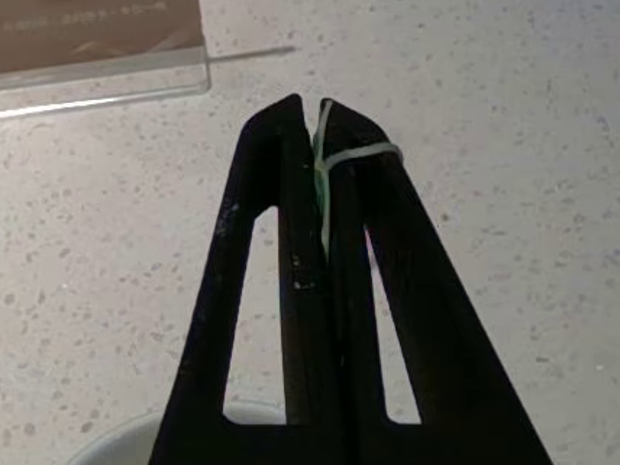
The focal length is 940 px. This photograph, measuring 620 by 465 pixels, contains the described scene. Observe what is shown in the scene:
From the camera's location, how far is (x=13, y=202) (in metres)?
0.374

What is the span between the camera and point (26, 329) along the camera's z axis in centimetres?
33.7

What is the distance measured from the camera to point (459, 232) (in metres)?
0.362

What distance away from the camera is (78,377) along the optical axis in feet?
1.070

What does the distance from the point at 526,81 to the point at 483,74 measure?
1.8 cm

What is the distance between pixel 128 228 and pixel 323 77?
11.3 centimetres

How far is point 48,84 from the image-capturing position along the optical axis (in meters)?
0.410

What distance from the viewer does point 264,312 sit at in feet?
1.120

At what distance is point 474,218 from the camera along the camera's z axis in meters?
0.366

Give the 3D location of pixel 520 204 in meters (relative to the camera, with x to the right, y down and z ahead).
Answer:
(0.080, -0.011, 0.370)

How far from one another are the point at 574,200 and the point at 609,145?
3.3cm

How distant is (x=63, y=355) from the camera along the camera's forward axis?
331mm

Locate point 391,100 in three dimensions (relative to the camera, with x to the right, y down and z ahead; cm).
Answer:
(3.4, -5.7, 40.5)

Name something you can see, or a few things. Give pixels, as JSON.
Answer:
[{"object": "thin string", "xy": [373, 152]}]

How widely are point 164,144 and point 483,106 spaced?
135 millimetres
